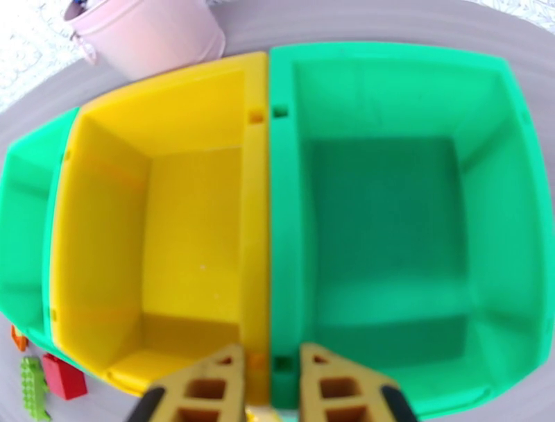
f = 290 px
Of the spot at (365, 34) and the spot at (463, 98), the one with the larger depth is the spot at (365, 34).
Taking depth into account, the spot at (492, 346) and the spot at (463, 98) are 0.131 m apart.
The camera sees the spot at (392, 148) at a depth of 0.167 m.
